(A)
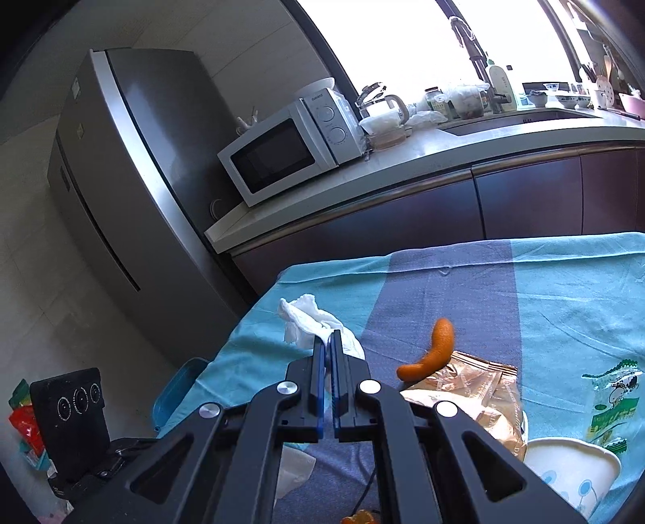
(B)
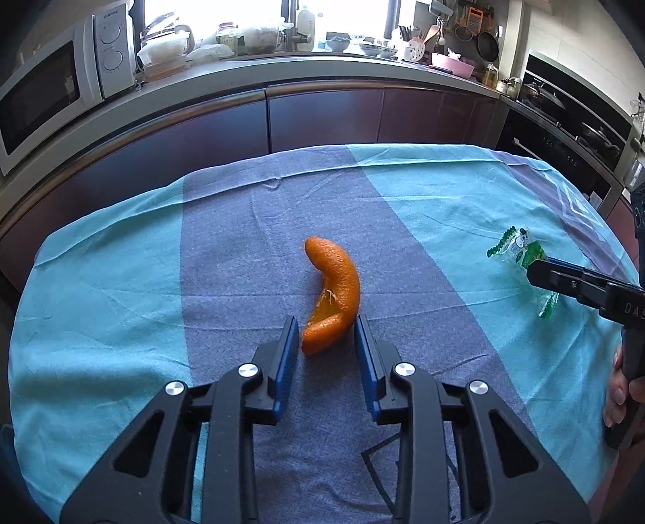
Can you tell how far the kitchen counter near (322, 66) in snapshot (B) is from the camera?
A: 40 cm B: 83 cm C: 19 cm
A
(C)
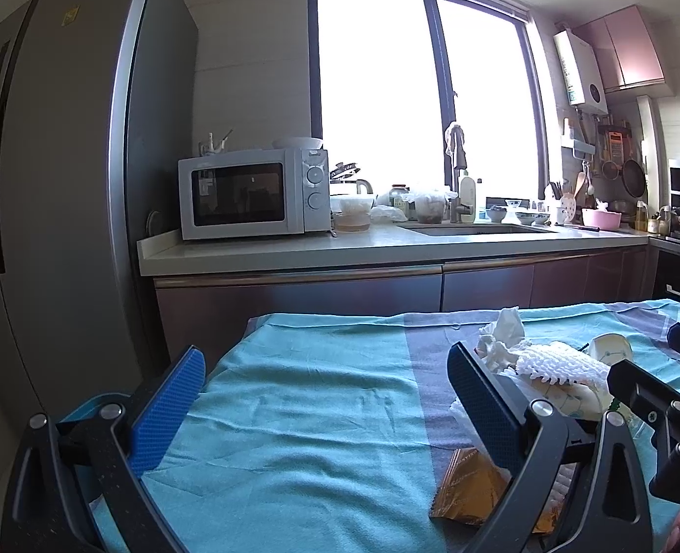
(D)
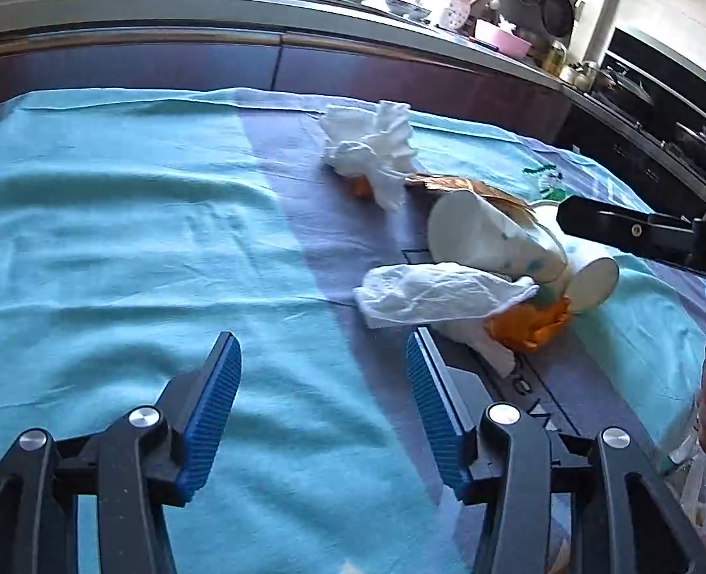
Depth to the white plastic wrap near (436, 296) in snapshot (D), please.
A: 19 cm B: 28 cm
A
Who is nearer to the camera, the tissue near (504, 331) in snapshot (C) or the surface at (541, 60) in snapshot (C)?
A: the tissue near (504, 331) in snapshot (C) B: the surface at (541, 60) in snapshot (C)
A
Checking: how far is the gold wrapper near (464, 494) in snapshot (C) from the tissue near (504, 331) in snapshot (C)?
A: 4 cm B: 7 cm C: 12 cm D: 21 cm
D
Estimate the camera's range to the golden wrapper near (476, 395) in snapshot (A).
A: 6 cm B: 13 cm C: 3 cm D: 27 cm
B
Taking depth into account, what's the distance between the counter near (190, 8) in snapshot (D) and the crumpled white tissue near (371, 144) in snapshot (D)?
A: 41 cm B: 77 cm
A
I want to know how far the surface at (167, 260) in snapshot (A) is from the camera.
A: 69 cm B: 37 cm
A
